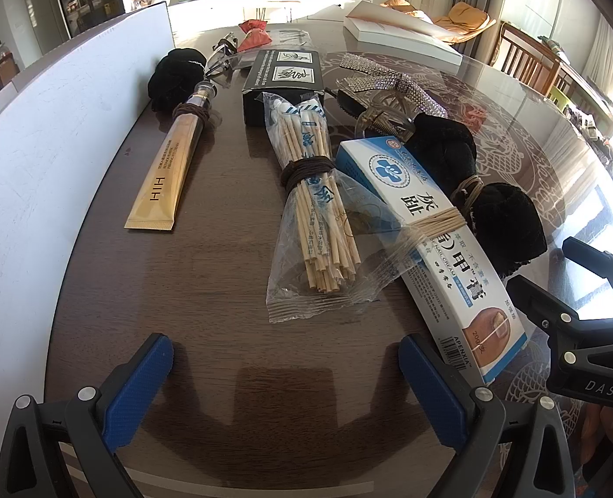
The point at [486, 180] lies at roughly 18.1 centimeters from the camera.
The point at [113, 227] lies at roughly 13.6 centimeters from the camera.
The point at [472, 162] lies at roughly 13.2 centimeters from the camera.
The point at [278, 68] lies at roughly 17.7 centimeters from the camera.
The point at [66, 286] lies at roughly 11.3 centimeters from the camera.
